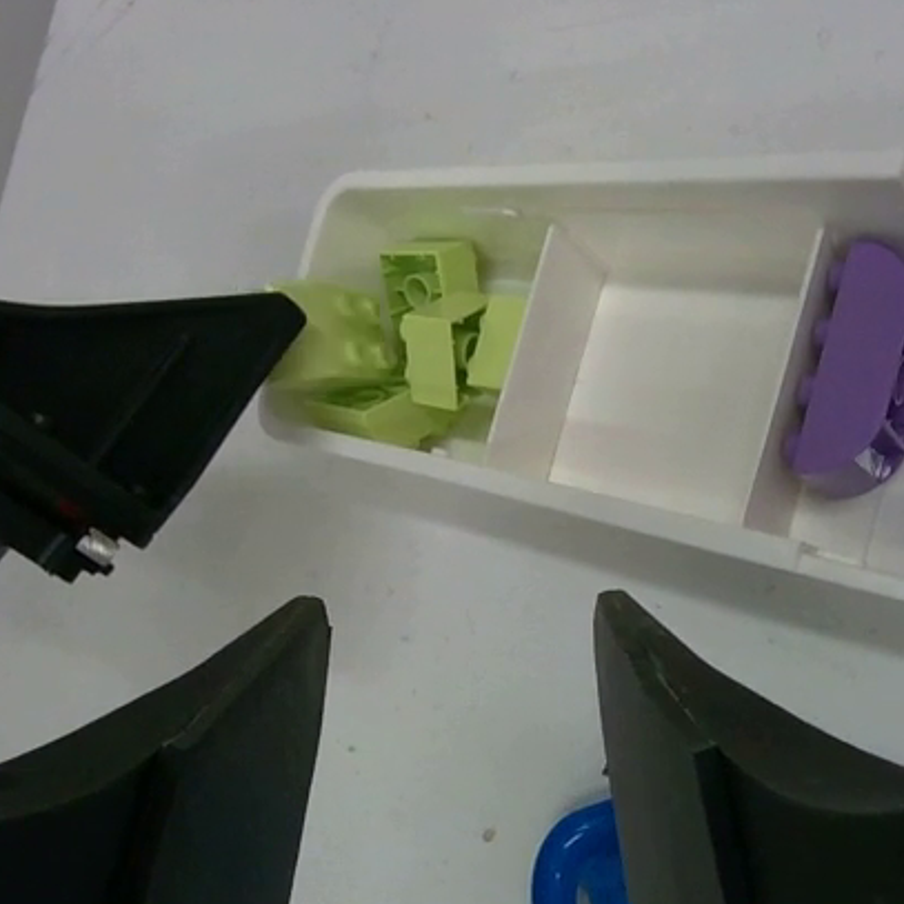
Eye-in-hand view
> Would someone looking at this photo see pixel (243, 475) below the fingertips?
no
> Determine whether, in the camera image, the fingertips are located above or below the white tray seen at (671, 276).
below
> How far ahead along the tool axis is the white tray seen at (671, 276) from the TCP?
about 0.158 metres
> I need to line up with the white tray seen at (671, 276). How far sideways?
right 0.065 metres
